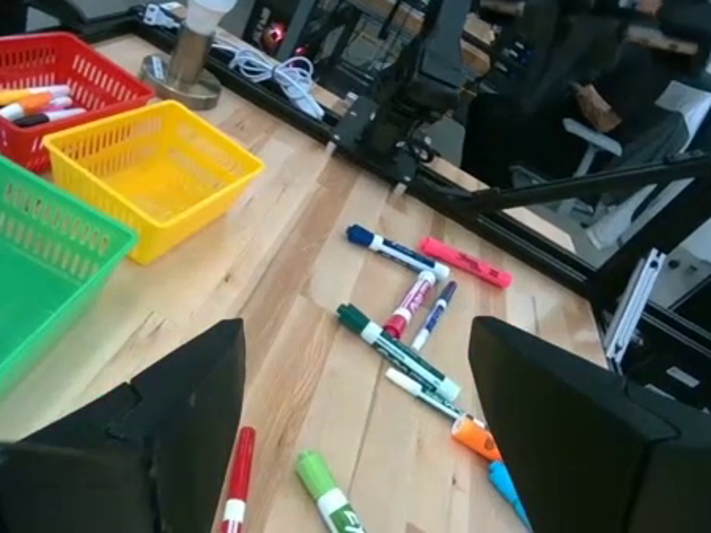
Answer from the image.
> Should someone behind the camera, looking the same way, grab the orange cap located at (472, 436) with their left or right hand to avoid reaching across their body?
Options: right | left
right
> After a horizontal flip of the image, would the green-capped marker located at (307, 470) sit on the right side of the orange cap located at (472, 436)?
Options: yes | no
yes
